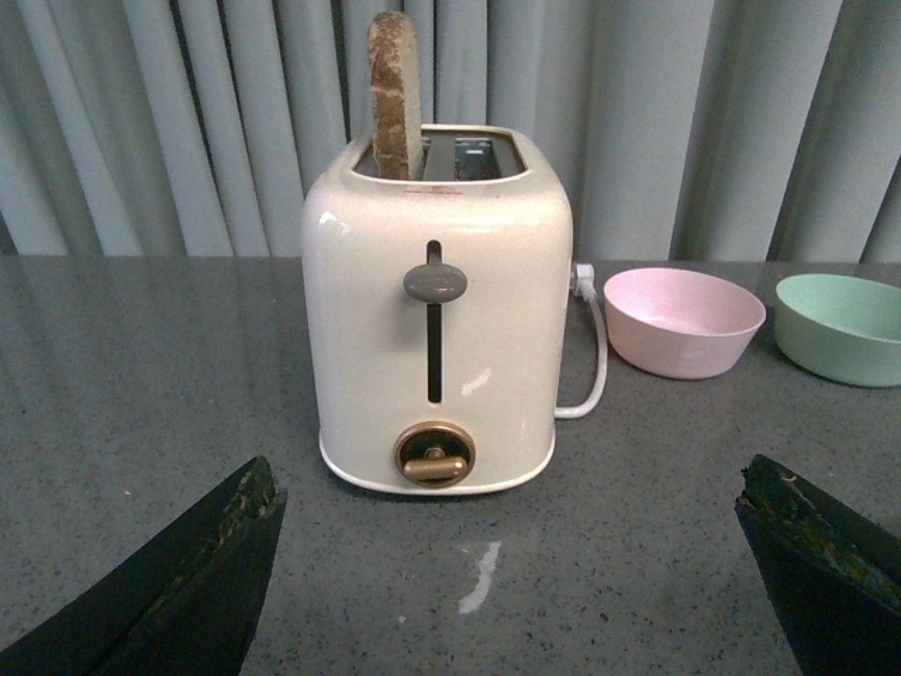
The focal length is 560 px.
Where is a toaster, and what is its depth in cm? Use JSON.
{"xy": [437, 275], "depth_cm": 21.2}
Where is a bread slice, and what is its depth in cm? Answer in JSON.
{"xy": [392, 49], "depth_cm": 27.2}
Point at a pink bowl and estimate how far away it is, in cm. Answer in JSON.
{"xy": [686, 313], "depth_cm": 47.5}
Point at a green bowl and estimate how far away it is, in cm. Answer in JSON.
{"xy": [849, 306], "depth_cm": 47.1}
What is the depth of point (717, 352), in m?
0.391
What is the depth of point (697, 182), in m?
0.613
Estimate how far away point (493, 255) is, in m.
0.229
